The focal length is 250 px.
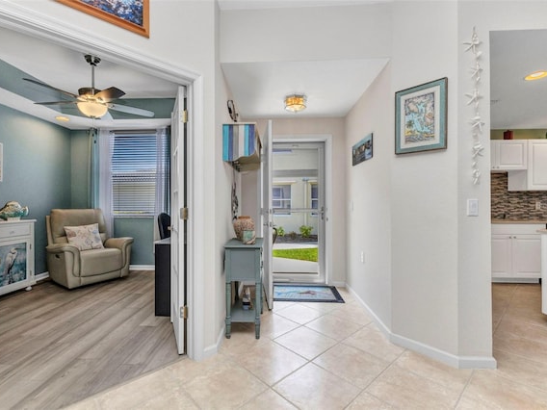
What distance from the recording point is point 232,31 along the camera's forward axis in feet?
6.92

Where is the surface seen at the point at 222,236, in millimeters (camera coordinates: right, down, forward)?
(-432, 263, 2100)

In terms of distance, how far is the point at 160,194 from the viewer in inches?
162

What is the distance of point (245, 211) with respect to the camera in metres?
3.65

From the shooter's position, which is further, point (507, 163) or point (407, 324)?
point (507, 163)

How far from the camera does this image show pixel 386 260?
2.19 m

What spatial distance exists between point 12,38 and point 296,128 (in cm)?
303

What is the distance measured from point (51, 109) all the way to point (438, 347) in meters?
5.15

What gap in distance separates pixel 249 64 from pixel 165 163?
8.52 ft

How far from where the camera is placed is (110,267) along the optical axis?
3.42m

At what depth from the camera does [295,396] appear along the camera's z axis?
58.2 inches

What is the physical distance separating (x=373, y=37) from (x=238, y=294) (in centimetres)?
274

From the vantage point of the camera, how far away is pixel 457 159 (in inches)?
68.9

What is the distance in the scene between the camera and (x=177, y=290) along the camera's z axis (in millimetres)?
1961

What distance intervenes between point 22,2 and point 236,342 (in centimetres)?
244

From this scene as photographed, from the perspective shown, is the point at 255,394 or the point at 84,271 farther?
the point at 84,271

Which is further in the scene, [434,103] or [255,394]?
[434,103]

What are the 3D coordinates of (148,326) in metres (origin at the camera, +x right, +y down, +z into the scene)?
(-1.16, 1.13, 2.28)

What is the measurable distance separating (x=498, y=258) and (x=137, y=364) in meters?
4.71

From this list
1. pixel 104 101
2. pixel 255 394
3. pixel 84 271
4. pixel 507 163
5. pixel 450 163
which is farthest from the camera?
pixel 507 163

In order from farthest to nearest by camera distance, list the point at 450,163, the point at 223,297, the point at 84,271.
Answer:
the point at 84,271, the point at 223,297, the point at 450,163

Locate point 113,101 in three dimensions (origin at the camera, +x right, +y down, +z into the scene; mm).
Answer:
(-1913, -1232, 2899)

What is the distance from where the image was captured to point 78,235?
11.4 feet
